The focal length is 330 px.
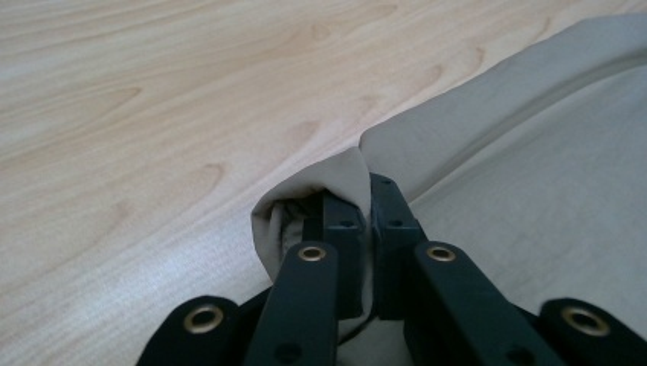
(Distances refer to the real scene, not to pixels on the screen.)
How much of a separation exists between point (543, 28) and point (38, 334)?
30.5cm

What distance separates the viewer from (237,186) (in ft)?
0.478

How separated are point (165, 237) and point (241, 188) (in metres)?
0.036

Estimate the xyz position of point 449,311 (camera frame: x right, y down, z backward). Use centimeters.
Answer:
(2.1, 2.2, -5.6)

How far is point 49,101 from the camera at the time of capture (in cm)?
16.1

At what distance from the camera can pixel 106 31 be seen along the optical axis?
0.188m

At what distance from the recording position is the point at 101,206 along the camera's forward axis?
137 mm

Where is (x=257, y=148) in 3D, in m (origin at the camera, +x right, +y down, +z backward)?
(-0.031, -0.016, -0.156)

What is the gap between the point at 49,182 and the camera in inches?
5.54

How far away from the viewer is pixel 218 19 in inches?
7.83

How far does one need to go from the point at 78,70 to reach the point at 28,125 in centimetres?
3.8

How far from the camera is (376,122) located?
0.553 feet

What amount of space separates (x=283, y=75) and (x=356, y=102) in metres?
0.043

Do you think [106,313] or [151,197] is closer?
[106,313]

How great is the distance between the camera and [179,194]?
0.142 meters

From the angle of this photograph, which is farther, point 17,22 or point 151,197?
point 17,22

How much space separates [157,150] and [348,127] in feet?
0.298

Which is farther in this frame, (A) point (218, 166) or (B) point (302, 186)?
(A) point (218, 166)

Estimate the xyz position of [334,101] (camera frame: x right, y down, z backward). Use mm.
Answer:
(6, -43, -173)

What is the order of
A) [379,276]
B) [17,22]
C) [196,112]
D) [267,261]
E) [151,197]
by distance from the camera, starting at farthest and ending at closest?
[17,22]
[196,112]
[151,197]
[267,261]
[379,276]

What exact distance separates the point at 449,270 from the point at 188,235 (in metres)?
0.104

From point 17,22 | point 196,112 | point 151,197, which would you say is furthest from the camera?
point 17,22

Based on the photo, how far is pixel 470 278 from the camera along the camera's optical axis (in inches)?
2.53
